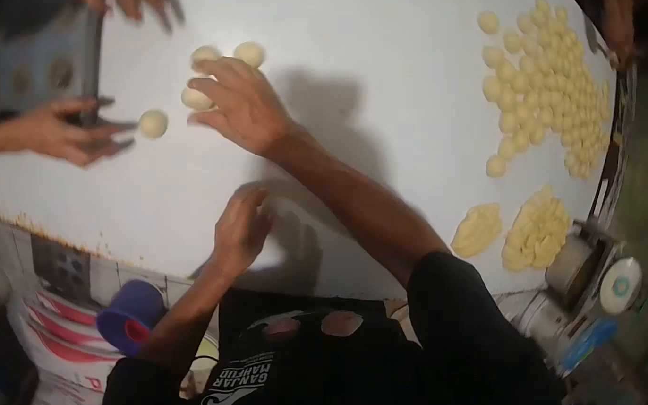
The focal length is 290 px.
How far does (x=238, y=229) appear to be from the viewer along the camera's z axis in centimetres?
41.2

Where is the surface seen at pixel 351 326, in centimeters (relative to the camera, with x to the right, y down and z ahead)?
(3.8, 15.9, 34.9)

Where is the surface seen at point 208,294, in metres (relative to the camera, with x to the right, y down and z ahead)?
(-0.175, 0.147, 0.410)

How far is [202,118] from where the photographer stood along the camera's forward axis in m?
0.35

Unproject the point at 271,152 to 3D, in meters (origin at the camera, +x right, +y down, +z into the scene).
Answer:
(-0.064, -0.060, 0.347)

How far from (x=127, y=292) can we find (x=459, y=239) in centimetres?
158.1

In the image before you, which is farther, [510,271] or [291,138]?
[510,271]

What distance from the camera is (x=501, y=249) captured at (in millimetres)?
711

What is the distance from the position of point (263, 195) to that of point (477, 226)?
19.60 inches

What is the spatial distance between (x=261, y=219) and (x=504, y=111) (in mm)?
563

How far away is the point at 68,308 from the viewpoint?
111.4 centimetres

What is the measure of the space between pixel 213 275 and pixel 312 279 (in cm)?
22.7

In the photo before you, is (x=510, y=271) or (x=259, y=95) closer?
(x=259, y=95)

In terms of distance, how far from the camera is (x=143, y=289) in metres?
1.34

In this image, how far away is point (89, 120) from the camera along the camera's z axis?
1.135ft

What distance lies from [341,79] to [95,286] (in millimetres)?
1730

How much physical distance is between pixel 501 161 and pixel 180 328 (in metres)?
0.70

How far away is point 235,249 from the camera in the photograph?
41.9 centimetres

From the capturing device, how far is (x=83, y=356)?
793mm

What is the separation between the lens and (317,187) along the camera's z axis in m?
0.36
